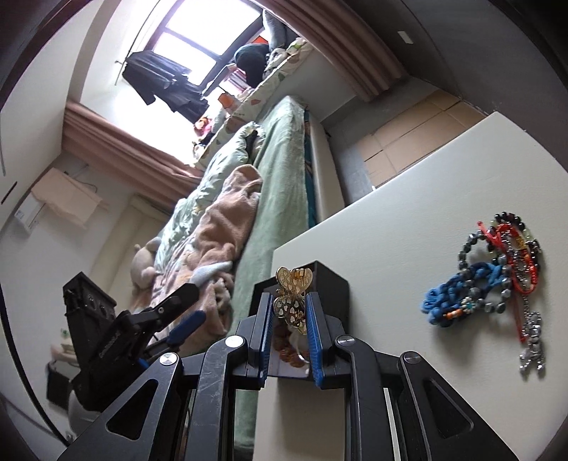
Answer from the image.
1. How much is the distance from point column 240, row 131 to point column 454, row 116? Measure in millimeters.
approximately 1061 mm
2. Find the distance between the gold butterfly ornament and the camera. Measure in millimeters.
approximately 120 mm
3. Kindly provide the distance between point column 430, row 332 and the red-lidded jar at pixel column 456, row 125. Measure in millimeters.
No red-lidded jar in view, so I can't say.
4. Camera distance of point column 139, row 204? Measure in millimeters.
approximately 2095 mm
